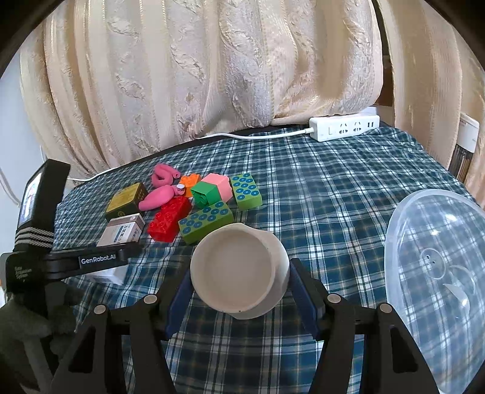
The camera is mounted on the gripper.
Query: Hey, how wide's the white cup @ (239, 274)? Round it. Write numbers in words.
Result: Six centimetres.
Query: The white cup @ (239, 274) — depth? Round it. Write numbers in words.
Result: Ten centimetres.
